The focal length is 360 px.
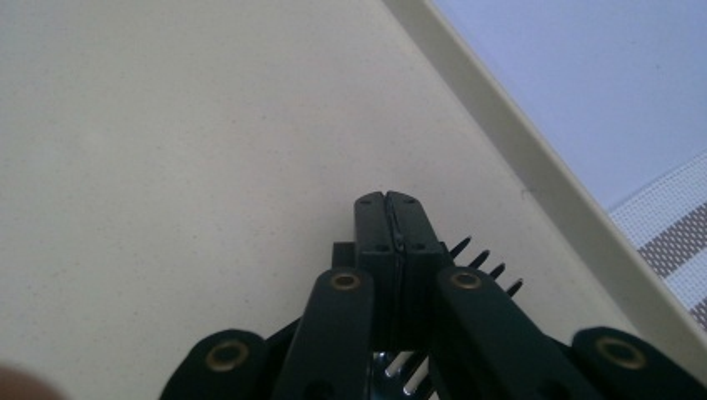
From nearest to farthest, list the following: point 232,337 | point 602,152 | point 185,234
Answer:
1. point 232,337
2. point 185,234
3. point 602,152

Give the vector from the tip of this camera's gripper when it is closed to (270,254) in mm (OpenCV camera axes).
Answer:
(-35, 11, 2)

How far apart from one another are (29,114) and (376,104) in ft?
0.398

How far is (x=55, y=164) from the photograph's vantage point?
0.391 feet

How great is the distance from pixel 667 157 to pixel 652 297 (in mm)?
64

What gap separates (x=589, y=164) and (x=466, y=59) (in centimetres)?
6.1

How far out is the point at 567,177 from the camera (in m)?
0.116

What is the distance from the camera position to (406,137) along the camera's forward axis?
0.131 metres

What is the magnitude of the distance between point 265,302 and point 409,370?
0.047 meters

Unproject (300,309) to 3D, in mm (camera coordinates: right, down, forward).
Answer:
(-16, 33, 109)

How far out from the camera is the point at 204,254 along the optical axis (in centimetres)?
11.3

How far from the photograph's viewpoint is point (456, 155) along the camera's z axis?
0.427 feet

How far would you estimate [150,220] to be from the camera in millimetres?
115

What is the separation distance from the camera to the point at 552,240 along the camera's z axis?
12.1 cm

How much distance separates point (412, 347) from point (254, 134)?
88 mm

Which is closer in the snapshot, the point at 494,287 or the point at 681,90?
the point at 494,287

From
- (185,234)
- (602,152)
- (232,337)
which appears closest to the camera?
(232,337)

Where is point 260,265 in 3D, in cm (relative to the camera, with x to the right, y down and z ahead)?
(-2.9, 2.1, 11.3)

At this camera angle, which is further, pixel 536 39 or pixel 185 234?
pixel 536 39

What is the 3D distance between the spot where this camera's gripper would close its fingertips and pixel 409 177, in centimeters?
2.3

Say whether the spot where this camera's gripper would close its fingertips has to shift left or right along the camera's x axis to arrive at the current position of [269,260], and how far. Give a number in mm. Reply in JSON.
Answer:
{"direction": "left", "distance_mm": 35}

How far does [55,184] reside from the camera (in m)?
0.117

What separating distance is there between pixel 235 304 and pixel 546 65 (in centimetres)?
15.1

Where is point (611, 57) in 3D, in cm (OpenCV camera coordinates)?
(11.1, -6.1, 15.5)

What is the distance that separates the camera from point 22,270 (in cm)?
10.7

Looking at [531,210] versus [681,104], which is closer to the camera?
[531,210]

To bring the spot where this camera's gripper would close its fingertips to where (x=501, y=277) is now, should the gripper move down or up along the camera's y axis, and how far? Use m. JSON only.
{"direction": "down", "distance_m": 0.018}
